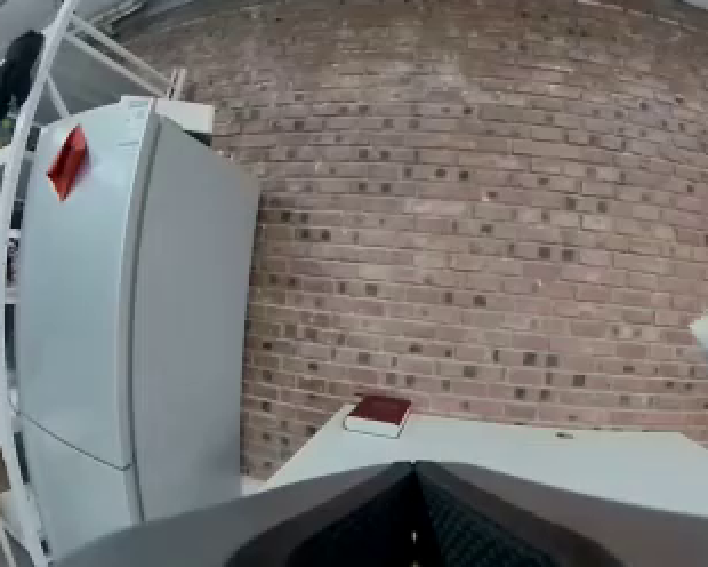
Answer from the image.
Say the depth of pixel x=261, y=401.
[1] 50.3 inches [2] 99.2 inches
1
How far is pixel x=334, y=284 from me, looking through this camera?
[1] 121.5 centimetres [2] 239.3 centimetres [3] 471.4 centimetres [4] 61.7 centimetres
1
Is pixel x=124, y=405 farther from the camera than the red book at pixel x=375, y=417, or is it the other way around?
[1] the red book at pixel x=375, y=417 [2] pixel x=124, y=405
1
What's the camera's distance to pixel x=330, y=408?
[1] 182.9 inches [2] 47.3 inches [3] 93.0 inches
2
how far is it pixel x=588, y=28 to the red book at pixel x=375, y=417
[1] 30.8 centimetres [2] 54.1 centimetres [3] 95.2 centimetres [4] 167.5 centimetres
4
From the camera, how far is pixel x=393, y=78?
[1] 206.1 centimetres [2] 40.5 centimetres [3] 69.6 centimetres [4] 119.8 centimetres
4
